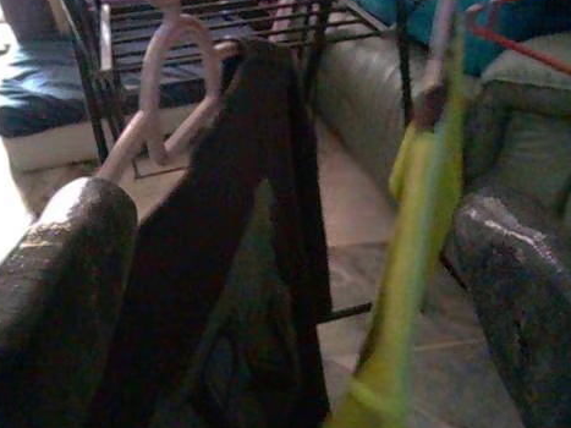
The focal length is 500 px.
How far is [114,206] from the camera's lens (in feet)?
0.290

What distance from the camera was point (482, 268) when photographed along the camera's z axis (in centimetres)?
8.8

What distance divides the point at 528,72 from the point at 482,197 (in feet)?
2.410

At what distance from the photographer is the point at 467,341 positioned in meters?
0.974

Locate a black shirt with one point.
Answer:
(234, 261)

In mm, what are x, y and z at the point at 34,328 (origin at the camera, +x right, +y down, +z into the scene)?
(-30, 14, 59)

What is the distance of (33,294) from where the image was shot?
62 millimetres

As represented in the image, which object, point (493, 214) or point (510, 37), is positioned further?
point (510, 37)

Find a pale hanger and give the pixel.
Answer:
(166, 77)

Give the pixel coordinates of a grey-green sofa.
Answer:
(552, 138)

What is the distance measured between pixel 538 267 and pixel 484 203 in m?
0.021

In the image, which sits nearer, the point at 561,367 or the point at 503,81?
the point at 561,367

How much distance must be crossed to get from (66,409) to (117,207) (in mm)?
35

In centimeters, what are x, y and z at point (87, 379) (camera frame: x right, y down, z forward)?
(-3.0, 2.5, 7.4)

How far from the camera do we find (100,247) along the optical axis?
0.079 m

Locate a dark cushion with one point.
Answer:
(50, 95)

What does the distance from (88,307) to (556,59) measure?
0.793 m

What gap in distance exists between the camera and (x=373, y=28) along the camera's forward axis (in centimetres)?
85.7

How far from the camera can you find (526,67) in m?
0.728

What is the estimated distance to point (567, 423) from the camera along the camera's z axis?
0.070 metres

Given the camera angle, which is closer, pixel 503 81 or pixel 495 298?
pixel 495 298
